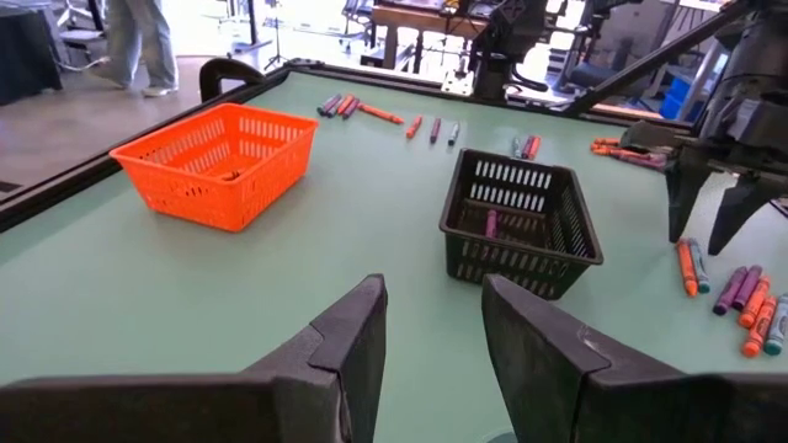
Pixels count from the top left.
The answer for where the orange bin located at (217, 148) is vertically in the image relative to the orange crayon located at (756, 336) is up.
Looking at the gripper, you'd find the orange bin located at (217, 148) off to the left in this shot.
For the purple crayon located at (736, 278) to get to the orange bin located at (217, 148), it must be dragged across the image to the left.
